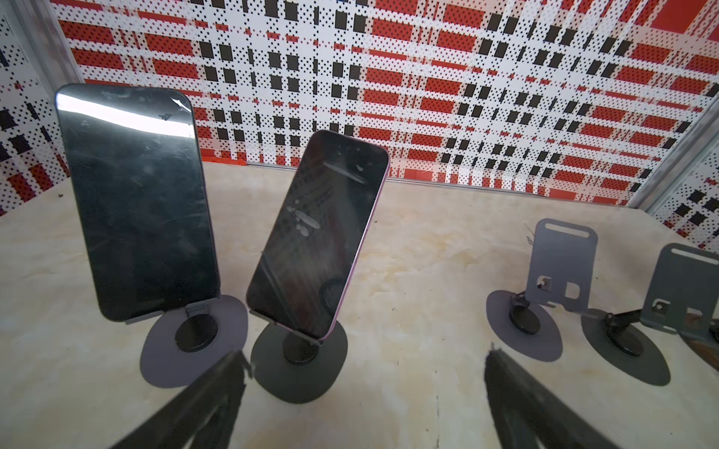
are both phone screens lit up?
No, both screens are dark.
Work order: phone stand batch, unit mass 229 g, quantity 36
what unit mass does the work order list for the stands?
The work order lists a unit mass of 229 g.
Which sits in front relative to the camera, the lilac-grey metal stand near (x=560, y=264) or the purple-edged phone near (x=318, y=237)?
the purple-edged phone
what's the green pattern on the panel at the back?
It's red, black and white, not green.
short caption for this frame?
Two phones on stands beside empty stands
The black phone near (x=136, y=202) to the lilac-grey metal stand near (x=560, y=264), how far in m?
0.37 m
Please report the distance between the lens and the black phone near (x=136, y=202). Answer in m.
0.17 m
